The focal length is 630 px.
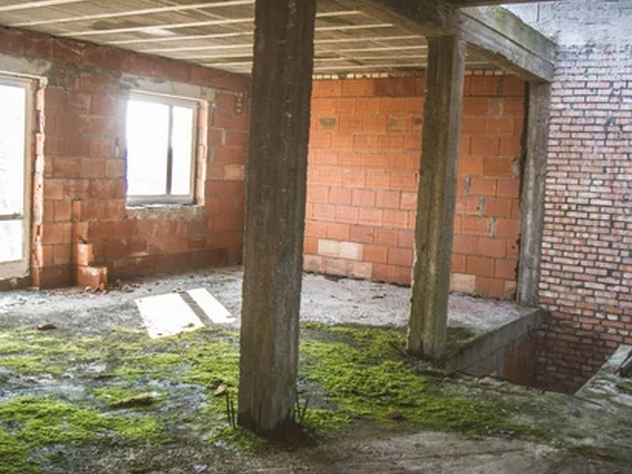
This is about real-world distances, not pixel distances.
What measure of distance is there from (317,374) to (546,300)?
3.62 metres

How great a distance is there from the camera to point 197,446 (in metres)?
3.18

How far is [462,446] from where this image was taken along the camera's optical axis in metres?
3.36

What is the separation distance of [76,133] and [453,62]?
4.12m

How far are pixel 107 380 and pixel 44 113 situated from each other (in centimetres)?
350

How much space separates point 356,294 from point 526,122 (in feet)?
8.85

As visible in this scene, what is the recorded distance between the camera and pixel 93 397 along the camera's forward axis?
149 inches

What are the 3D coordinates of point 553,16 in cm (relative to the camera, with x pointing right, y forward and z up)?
(256, 675, 238)

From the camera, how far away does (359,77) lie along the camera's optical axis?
8.05m

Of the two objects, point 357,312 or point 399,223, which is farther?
point 399,223

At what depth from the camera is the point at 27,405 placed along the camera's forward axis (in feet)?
11.8

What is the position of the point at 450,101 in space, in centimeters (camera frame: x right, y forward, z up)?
(100, 471, 102)

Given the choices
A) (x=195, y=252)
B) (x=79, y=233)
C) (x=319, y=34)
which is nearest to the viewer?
(x=319, y=34)

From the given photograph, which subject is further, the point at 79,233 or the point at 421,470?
the point at 79,233

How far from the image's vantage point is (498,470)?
10.2ft

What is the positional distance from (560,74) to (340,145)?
9.21 feet

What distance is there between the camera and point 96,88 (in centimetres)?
689

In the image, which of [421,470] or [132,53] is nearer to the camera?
[421,470]

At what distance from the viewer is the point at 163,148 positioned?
7.98 meters

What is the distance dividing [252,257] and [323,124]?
5.33 m

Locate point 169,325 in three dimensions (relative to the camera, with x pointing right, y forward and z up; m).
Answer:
(-1.27, 5.53, -0.76)

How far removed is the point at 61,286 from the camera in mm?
6807

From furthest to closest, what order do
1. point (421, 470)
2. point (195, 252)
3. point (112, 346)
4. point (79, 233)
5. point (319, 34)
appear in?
point (195, 252)
point (79, 233)
point (319, 34)
point (112, 346)
point (421, 470)
